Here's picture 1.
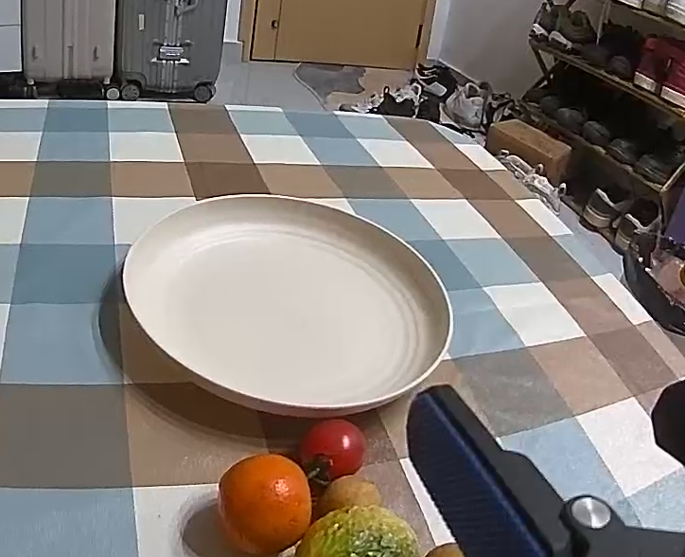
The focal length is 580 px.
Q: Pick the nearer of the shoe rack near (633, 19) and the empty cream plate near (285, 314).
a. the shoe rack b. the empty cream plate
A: b
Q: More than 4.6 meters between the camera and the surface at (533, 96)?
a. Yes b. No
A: b
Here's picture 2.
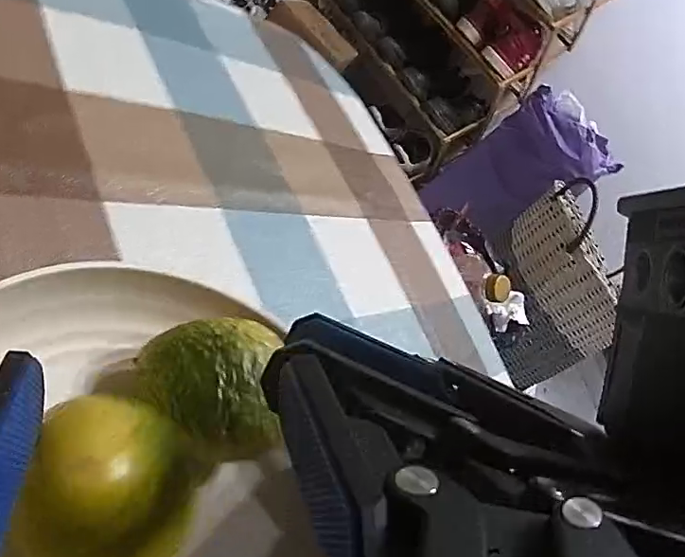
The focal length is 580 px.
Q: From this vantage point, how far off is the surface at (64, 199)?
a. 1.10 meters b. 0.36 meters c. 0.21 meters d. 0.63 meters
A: c
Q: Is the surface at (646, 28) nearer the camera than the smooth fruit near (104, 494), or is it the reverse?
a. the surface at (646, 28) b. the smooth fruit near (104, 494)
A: b
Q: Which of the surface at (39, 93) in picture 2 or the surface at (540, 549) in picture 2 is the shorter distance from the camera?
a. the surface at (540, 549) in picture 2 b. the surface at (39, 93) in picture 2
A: a
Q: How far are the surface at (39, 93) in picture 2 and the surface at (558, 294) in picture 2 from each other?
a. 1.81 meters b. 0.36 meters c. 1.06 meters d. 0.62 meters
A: c
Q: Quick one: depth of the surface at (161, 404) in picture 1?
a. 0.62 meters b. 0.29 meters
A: b
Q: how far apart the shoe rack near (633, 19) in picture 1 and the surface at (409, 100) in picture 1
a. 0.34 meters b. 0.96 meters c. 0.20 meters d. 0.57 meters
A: b
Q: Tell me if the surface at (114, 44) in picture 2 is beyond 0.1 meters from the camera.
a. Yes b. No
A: a
